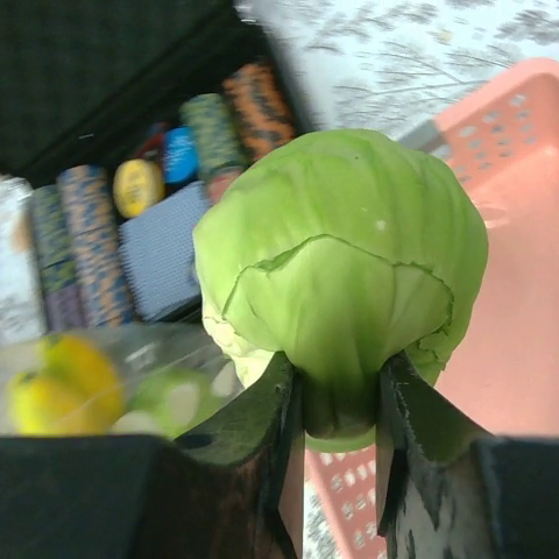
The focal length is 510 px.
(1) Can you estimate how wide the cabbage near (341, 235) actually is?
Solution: 7.5 centimeters.
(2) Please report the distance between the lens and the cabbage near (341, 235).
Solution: 10.7 centimeters.
